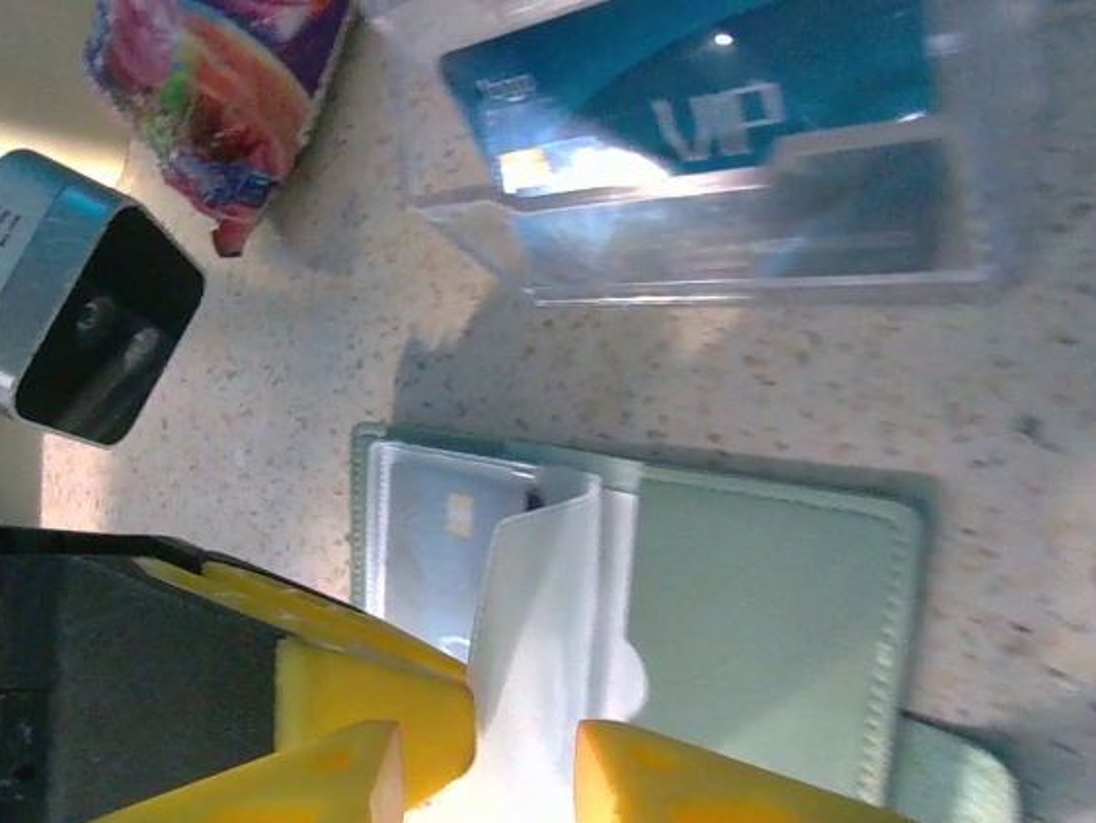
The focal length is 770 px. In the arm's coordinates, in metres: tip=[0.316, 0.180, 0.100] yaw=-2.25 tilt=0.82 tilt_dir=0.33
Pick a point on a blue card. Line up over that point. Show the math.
Blue card: pixel (708, 98)
Going straight down, the gripper lands at: (776, 620)
Gap right in the picture ≈ 0.003 m
Gap up in the picture ≈ 0.095 m
Picture right, in the arm's axes = (cos(yaw), sin(yaw)) = (cos(-2.25), sin(-2.25)) = (-0.628, -0.778)
Picture up, in the arm's axes = (-sin(yaw), cos(yaw)) = (0.778, -0.628)
Move = gap right × picture right + gap up × picture up = 0.003 × (-0.628, -0.778) + 0.095 × (0.778, -0.628) = (0.072, -0.062) m
New position = tip + move = (0.316, 0.180) + (0.072, -0.062) = (0.388, 0.118) m
Distance to move = √(0.072² + (-0.062)²) = 0.095 m
Lined up to begin with (within 0.02 m)? 0.095 ≥ 0.02, so no
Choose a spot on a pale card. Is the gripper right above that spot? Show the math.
Pale card: pixel (441, 523)
Going straight down, the gripper lands at: (776, 620)
Gap right in the picture ≈ -0.086 m
Gap up in the picture ≈ 0.016 m
Picture right, in the arm's axes = (cos(yaw), sin(yaw)) = (cos(-2.25), sin(-2.25)) = (-0.628, -0.778)
Picture up, in the arm's axes = (-sin(yaw), cos(yaw)) = (0.778, -0.628)
Move = gap right × picture right + gap up × picture up = -0.086 × (-0.628, -0.778) + 0.016 × (0.778, -0.628) = (0.066, 0.057) m
New position = tip + move = (0.316, 0.180) + (0.066, 0.057) = (0.382, 0.237) m
Distance to move = √(0.066² + 0.057²) = 0.087 m
Lined up (within 0.02 m)? 0.087 ≥ 0.02, so no
